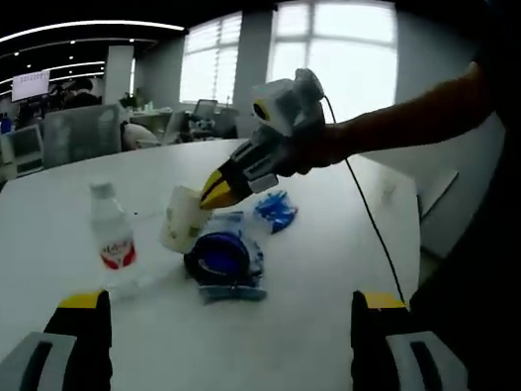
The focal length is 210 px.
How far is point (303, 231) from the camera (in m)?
0.457
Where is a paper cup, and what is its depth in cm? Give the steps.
Location: (180, 223)
Opposite edges: (165, 213), (203, 226)
Apparent span = √((203 - 165)² + (226 - 213)²) = 40 px
Physical span ≈ 5.8 cm
Depth = focal length × physical span / apparent span = 210 × 5.8 / 40 = 30.4 cm
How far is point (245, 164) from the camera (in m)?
0.269
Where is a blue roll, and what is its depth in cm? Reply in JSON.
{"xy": [221, 255], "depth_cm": 35.9}
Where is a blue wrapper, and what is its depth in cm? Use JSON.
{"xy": [276, 209], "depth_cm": 52.3}
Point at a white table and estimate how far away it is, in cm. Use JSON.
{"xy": [291, 359], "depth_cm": 20.4}
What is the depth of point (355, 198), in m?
0.628
